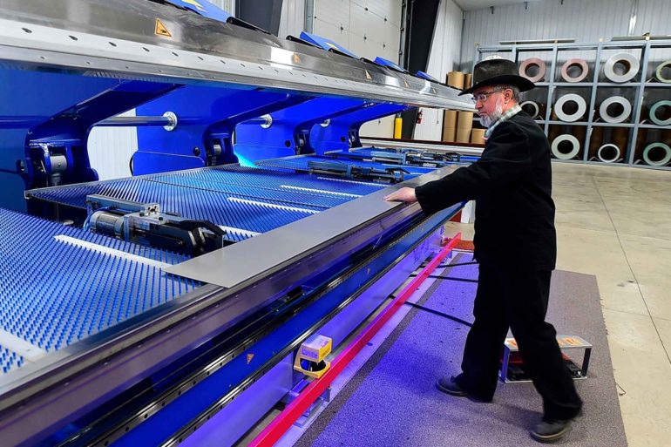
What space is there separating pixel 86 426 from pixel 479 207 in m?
1.58

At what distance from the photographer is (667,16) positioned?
1096 cm

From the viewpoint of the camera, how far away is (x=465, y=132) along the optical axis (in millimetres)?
11109

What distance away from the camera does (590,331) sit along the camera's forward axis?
291cm

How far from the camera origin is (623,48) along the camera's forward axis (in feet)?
35.7

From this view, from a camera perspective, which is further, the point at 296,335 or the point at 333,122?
the point at 333,122

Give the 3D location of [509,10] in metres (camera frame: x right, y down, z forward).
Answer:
(4.79, -5.86, 12.34)

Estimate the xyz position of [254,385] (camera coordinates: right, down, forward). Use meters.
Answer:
(-0.26, 0.52, 1.43)

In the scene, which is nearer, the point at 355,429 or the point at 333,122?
the point at 355,429

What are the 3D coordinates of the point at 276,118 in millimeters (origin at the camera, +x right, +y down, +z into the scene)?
(-475, -851, 3611)

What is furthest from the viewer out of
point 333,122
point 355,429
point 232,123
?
point 333,122

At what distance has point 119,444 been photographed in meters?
0.94

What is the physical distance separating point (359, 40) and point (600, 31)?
8594 millimetres

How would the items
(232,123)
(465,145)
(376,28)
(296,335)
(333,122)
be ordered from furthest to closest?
(376,28), (465,145), (333,122), (232,123), (296,335)

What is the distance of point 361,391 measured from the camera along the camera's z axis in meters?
2.17

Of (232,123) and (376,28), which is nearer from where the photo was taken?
(232,123)

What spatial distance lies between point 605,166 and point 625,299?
9188mm

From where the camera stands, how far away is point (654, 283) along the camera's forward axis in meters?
3.80

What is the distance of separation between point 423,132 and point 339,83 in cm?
852

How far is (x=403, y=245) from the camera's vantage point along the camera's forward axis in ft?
8.63

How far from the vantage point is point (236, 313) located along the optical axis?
1.01m

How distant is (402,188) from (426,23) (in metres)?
7.31

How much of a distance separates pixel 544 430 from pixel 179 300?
1.72 metres
